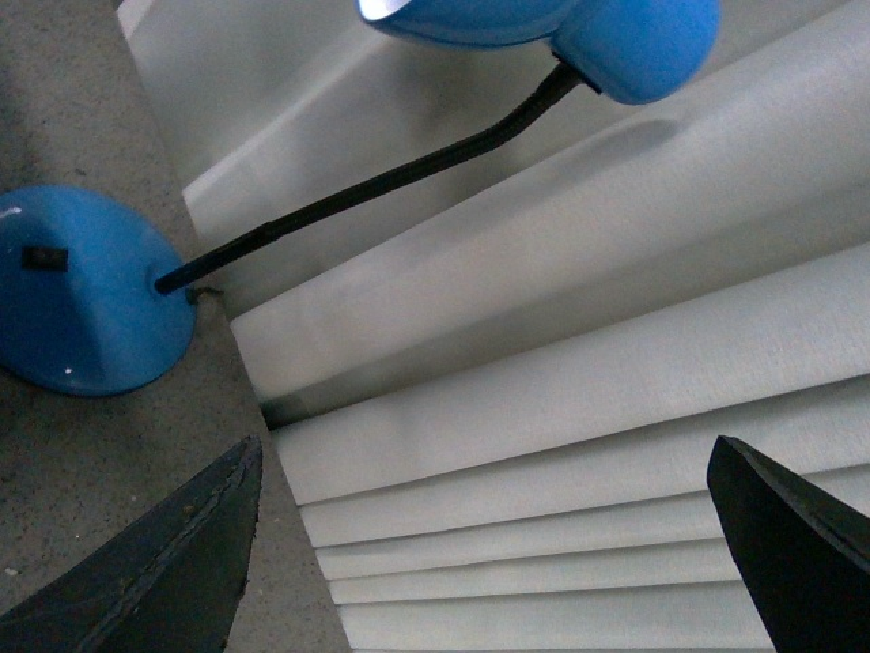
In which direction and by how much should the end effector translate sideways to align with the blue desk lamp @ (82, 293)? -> Left: 0.222 metres
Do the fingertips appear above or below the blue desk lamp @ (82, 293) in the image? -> Below
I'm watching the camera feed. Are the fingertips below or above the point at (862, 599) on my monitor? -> Above
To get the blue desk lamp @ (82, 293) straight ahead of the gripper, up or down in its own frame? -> Down
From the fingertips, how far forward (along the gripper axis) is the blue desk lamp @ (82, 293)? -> Approx. 0.216 metres
